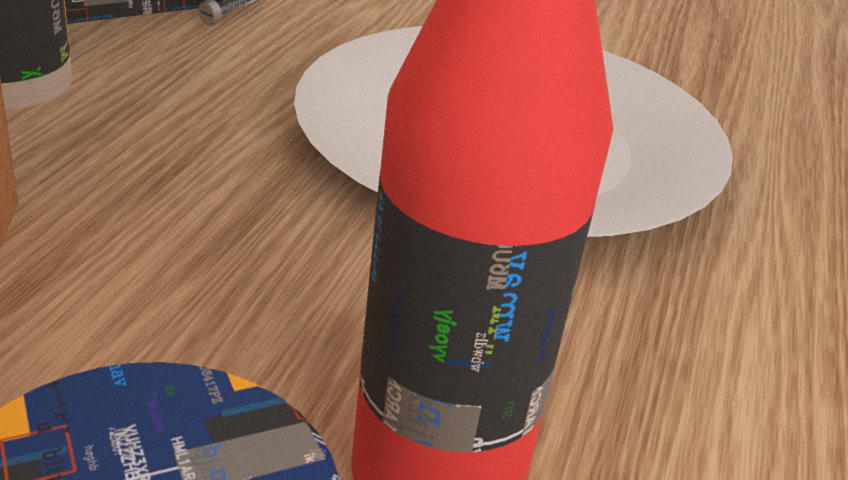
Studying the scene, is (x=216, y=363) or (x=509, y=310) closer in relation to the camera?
(x=509, y=310)

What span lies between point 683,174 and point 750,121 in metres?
0.12

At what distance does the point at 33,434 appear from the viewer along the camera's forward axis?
0.585 feet

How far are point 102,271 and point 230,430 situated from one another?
0.24 m

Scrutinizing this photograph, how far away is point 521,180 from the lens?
0.24 m

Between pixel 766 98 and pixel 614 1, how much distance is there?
0.534 ft

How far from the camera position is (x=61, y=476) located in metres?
0.17

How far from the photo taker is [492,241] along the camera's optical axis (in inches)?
9.70

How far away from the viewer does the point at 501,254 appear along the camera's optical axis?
24.9cm

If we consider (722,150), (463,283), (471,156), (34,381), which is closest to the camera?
(471,156)

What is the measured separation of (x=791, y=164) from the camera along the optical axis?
550 millimetres

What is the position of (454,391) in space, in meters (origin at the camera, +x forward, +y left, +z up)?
(0.276, -0.009, -0.043)

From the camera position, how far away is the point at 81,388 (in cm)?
18.9

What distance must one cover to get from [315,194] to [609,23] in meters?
0.32

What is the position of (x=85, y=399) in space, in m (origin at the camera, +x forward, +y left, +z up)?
(0.187, 0.064, -0.030)

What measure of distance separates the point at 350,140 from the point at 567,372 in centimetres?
17.4

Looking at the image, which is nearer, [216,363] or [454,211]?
[454,211]

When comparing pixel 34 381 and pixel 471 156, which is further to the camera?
pixel 34 381

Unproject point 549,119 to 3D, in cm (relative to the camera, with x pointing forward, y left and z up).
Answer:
(23.3, -3.0, 2.9)

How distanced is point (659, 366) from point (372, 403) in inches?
5.75

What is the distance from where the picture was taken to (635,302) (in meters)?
0.43

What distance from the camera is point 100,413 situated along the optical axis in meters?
0.18

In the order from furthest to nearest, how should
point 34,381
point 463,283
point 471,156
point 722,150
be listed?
point 722,150 > point 34,381 > point 463,283 > point 471,156
